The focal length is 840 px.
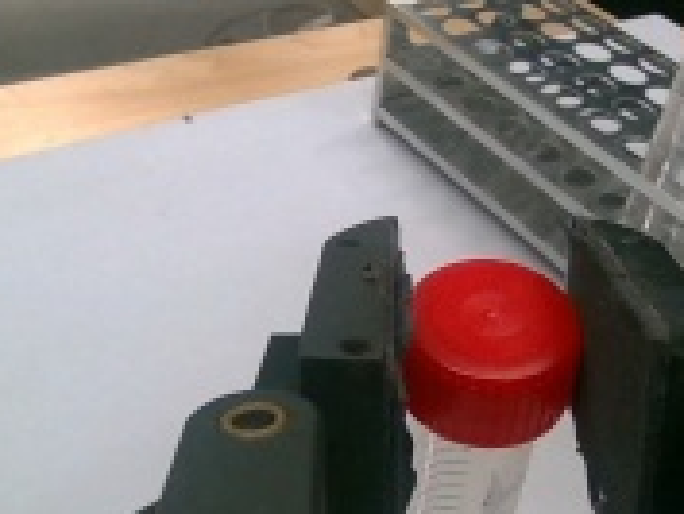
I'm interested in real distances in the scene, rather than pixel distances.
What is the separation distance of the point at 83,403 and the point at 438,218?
0.190m

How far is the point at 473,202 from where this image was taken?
424 millimetres

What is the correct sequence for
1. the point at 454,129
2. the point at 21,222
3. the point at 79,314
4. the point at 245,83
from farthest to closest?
1. the point at 245,83
2. the point at 454,129
3. the point at 21,222
4. the point at 79,314

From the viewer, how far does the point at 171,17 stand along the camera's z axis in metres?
2.033

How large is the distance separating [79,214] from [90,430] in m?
0.123

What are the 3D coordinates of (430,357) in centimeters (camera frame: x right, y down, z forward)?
(1.0, 1.1, 9.4)

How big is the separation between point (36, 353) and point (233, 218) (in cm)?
11.2

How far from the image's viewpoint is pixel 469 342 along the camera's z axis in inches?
3.70

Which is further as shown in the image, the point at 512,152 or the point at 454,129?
the point at 454,129

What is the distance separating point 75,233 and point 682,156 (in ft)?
0.857

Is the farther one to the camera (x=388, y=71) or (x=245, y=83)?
(x=245, y=83)

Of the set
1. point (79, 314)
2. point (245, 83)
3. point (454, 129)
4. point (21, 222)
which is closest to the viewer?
point (79, 314)

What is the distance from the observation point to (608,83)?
0.383m

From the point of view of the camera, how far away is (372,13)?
6.847ft

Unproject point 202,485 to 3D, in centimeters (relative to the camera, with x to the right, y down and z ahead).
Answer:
(-1.0, 1.7, 6.4)

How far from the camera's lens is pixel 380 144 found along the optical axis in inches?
18.01

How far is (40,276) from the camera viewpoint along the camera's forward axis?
1.162 ft

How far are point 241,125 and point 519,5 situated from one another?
160mm

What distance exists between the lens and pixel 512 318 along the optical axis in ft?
0.318

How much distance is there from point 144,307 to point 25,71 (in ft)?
5.144

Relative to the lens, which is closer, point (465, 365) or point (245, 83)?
point (465, 365)

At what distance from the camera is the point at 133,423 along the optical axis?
302mm

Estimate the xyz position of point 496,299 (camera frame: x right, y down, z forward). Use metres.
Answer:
(0.018, 0.005, 0.099)
